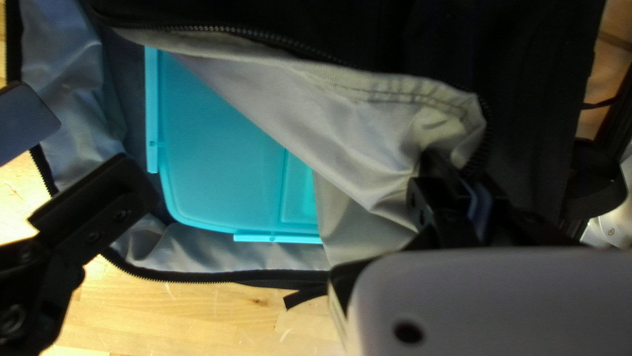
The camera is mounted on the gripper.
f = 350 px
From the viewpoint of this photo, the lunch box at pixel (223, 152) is 8.8 in away.
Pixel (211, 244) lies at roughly 10.3 in from the camera.
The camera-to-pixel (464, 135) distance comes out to 5.7 in.
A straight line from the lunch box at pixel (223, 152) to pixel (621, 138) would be 15.8 in long.
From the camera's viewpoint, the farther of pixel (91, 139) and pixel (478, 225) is pixel (91, 139).
